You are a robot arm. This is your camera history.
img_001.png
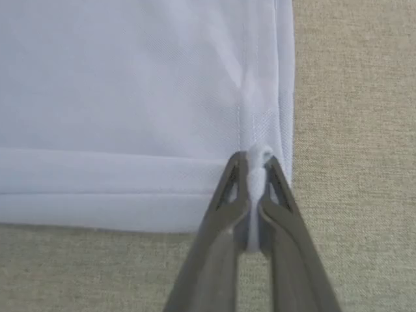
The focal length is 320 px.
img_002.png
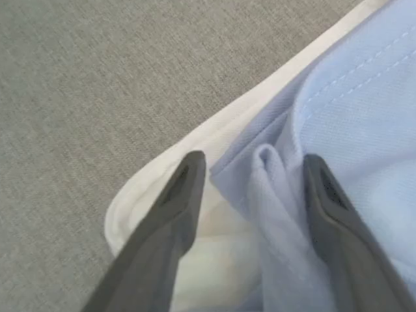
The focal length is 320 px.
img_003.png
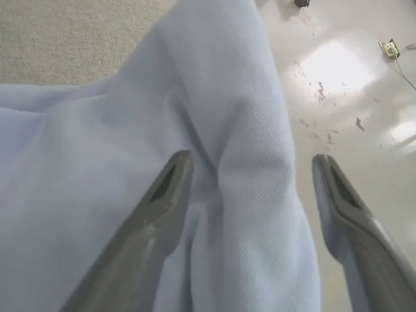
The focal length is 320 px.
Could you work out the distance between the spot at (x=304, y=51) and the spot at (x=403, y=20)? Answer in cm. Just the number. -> 134.4
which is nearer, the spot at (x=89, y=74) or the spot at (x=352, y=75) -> spot at (x=89, y=74)
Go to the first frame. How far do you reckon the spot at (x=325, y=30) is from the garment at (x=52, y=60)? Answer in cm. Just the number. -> 15.4
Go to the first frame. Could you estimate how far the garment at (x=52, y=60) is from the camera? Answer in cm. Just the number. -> 18.1
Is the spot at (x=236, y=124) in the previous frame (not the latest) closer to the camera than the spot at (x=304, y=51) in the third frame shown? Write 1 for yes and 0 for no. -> 1
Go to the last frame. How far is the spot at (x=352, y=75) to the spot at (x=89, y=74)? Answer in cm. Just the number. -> 129.2
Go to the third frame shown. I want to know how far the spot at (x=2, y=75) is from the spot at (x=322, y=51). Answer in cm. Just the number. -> 123.4
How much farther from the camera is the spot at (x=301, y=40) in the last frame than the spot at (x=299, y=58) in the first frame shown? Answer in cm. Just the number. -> 100.0
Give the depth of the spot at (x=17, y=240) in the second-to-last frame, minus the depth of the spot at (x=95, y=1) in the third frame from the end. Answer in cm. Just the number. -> -4.1
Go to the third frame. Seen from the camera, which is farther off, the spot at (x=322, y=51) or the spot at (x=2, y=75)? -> spot at (x=322, y=51)
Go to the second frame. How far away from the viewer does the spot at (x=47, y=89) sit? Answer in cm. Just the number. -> 16.2
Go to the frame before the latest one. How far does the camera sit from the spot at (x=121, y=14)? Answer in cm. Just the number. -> 16.4
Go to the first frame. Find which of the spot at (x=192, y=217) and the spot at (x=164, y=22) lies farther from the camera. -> spot at (x=164, y=22)
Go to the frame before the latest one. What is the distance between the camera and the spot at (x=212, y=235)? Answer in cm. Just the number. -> 14.6
